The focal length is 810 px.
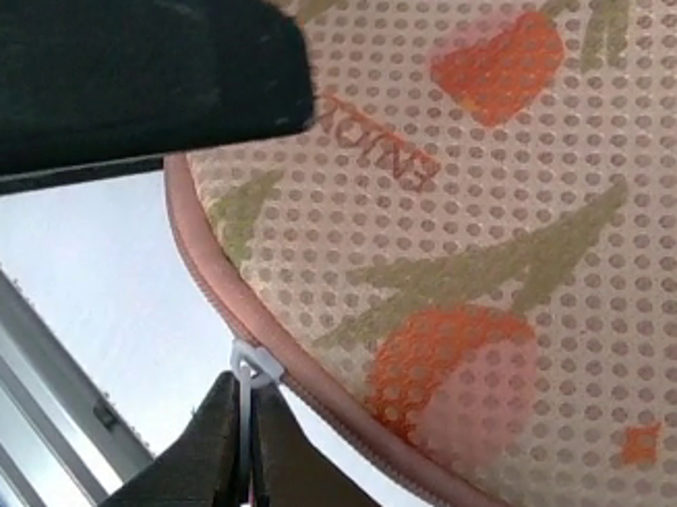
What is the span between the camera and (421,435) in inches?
4.77

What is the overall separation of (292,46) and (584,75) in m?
0.055

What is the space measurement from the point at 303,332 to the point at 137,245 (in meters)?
0.151

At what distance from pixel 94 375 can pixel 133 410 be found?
0.021 metres

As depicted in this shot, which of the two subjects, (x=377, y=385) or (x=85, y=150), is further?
(x=377, y=385)

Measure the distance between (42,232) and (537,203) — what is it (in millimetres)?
212

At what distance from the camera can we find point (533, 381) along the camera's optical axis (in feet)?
0.389

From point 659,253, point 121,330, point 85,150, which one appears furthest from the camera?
point 121,330

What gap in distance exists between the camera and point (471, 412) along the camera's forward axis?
0.392 feet

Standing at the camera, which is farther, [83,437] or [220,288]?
[83,437]

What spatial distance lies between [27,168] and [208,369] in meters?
0.171

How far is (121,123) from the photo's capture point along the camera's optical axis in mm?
88

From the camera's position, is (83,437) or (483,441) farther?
(83,437)

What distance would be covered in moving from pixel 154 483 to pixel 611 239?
7.3 centimetres

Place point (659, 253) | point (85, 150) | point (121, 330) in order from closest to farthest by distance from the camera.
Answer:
point (85, 150) → point (659, 253) → point (121, 330)

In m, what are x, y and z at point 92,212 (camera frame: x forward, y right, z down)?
(0.273, -0.085, -0.014)

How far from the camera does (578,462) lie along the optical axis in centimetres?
11.6

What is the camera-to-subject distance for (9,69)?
86 mm

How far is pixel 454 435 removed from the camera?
120 millimetres

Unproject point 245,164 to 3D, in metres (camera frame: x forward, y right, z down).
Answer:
(0.136, -0.016, -0.015)

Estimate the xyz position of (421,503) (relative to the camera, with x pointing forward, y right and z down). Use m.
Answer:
(0.219, 0.022, 0.068)

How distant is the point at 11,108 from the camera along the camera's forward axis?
0.087 metres

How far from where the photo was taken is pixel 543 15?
0.439 ft
